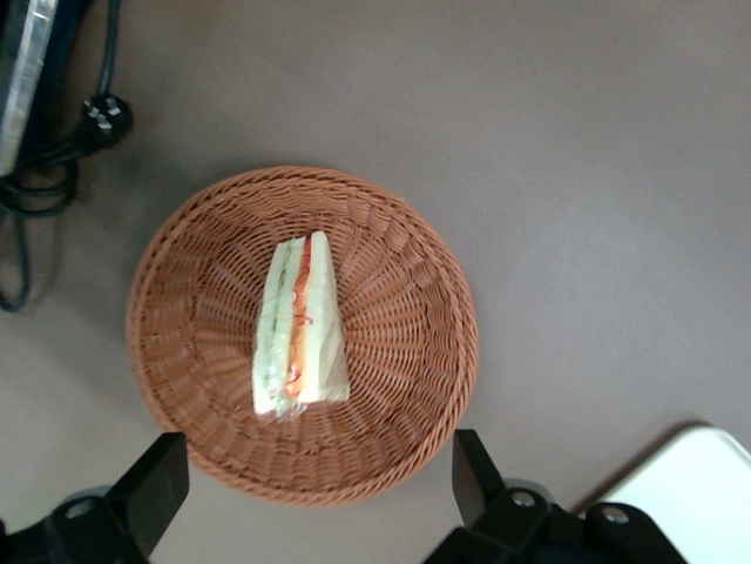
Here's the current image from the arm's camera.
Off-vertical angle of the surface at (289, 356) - 46°
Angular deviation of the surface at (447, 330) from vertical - 28°
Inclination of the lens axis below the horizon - 80°
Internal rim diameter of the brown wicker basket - 27.5cm
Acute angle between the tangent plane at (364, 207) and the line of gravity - 29°
